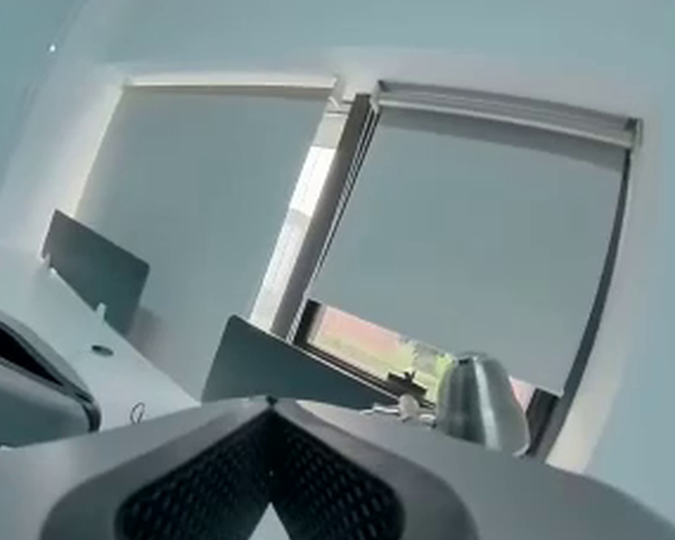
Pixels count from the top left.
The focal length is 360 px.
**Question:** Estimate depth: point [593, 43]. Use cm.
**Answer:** 65 centimeters

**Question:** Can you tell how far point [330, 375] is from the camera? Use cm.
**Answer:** 69 centimeters

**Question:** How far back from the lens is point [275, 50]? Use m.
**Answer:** 0.96 meters

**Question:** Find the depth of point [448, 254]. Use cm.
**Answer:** 90 centimeters

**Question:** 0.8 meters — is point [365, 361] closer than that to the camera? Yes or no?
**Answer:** no

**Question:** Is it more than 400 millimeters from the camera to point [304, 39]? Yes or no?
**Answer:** yes

